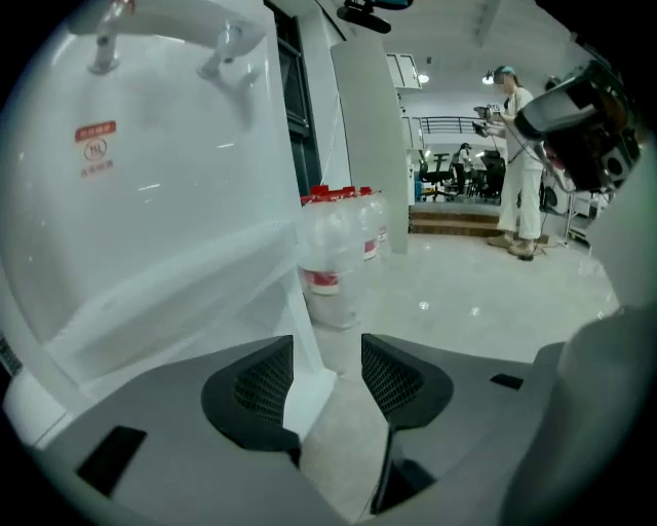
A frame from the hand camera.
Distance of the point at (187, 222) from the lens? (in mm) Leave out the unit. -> 105
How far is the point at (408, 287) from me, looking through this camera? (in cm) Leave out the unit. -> 77
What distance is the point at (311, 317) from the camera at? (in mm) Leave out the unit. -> 639
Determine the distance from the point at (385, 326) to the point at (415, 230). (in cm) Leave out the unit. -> 155
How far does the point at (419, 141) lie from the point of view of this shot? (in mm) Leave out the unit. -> 1543
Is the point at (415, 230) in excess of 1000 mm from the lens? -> Yes.
